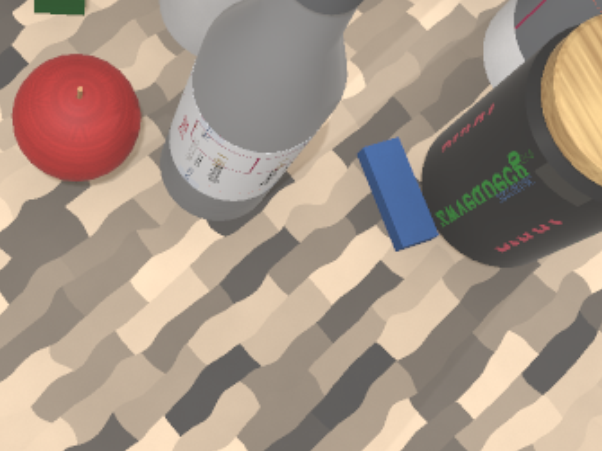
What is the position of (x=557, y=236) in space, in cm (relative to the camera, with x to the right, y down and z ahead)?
(11.9, 0.5, 48.0)

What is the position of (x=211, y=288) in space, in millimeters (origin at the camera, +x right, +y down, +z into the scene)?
(-46, 32, 510)

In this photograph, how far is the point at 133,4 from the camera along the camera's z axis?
53.7 centimetres

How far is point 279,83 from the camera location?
36.6 cm

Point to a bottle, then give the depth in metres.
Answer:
(272, 69), 0.361 metres

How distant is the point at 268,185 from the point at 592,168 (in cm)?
14.5

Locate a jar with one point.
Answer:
(577,141)

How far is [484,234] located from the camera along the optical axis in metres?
0.509

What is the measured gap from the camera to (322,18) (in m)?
0.326

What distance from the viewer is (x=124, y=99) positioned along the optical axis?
469mm

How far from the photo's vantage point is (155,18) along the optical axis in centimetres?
53.8

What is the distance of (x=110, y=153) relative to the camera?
0.469 metres

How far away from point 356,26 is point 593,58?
0.176 metres

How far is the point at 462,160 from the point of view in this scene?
495 mm
